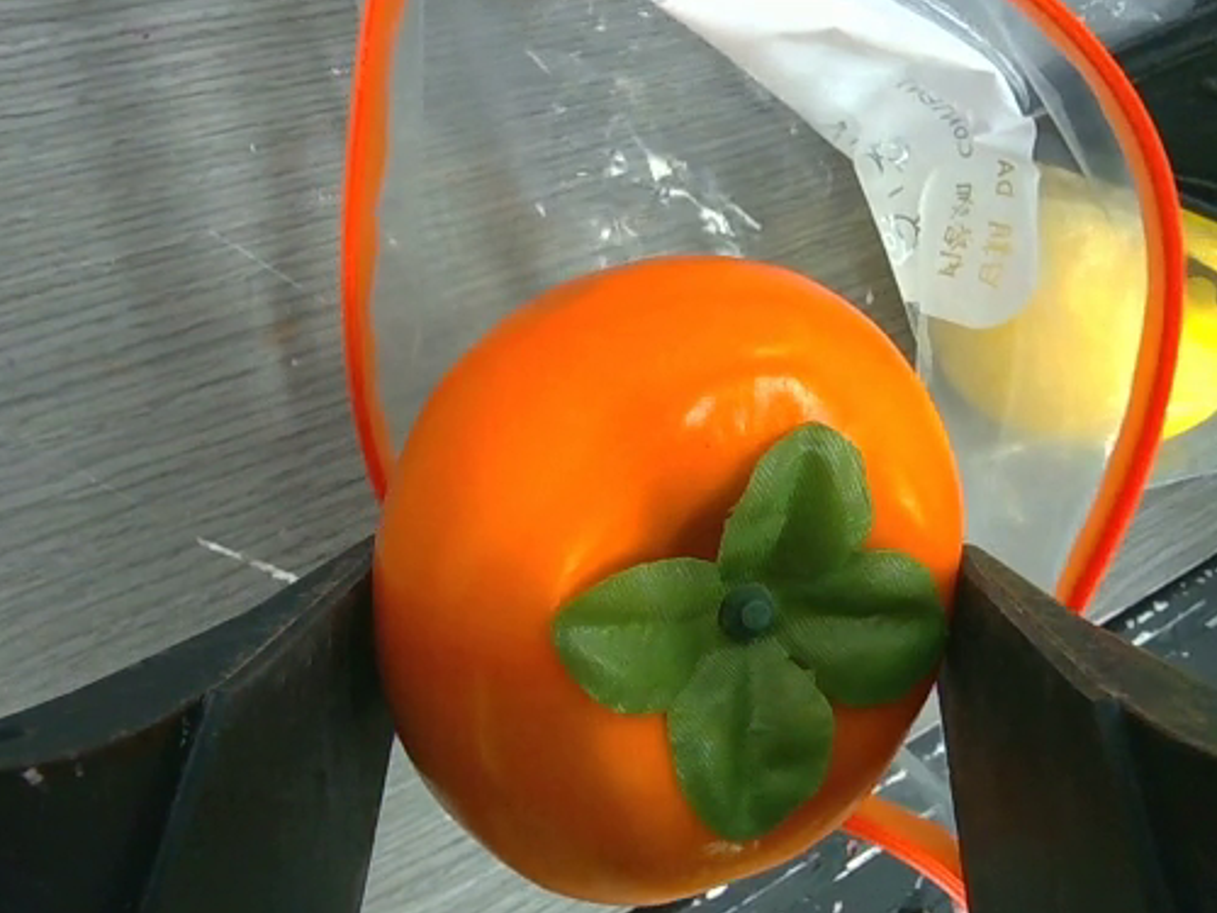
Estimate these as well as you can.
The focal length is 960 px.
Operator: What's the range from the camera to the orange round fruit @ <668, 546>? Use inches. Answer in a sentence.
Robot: The orange round fruit @ <668, 546> sits about 4.4 inches away.
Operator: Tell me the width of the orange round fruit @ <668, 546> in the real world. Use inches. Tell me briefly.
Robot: Approximately 2.9 inches.
